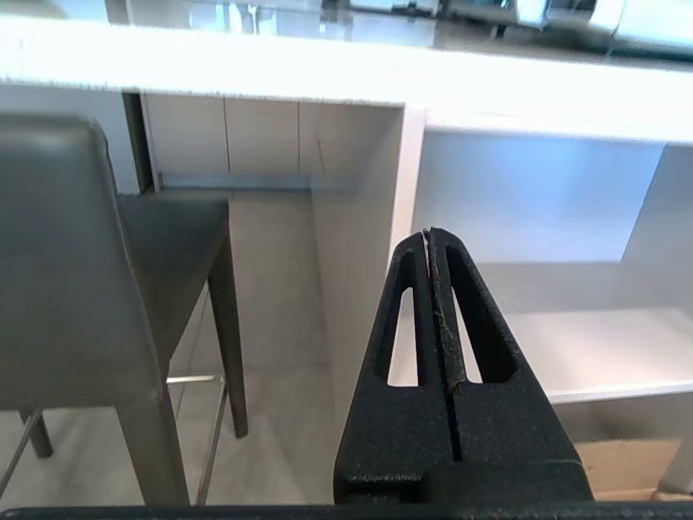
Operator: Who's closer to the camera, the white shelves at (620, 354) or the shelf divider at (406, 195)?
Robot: the shelf divider
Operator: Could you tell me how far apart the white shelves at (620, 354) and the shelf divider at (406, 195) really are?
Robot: about 47.3 centimetres
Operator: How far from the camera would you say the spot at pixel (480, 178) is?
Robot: about 80.3 centimetres
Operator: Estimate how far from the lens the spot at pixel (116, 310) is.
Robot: about 40.5 centimetres
